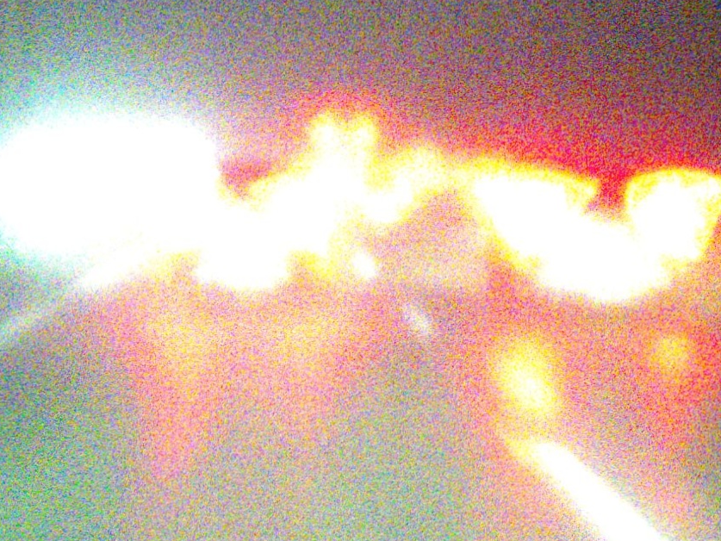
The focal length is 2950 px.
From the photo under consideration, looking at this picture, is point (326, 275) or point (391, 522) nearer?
point (391, 522)

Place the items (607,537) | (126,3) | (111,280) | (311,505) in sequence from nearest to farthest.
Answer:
(607,537) < (311,505) < (111,280) < (126,3)

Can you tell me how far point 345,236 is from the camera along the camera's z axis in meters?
29.7

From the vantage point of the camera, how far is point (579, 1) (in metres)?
54.1

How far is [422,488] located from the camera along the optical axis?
14.0 meters

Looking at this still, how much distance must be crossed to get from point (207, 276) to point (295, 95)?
2458 centimetres

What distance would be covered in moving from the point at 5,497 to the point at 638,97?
4139cm

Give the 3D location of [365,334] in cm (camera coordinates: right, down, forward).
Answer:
(5, 64, 2984)

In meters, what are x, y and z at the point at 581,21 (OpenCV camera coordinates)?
(4.06, -4.54, 54.14)

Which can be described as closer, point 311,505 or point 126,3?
point 311,505

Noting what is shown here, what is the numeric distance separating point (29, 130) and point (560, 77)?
9765 millimetres

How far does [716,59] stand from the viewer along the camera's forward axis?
54.0 metres

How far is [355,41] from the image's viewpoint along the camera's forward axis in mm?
53912

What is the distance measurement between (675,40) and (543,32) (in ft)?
7.89

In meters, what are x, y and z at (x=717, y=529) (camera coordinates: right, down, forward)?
(1.47, 1.06, 12.20)

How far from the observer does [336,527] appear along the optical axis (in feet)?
39.9

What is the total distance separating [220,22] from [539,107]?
605 cm

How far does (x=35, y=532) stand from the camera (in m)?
12.2

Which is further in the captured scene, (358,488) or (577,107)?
(577,107)

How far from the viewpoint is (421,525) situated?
12632 mm

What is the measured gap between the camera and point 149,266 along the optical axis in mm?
29576

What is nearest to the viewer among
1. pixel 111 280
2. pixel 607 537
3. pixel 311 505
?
pixel 607 537

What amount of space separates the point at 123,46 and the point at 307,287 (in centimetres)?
2505
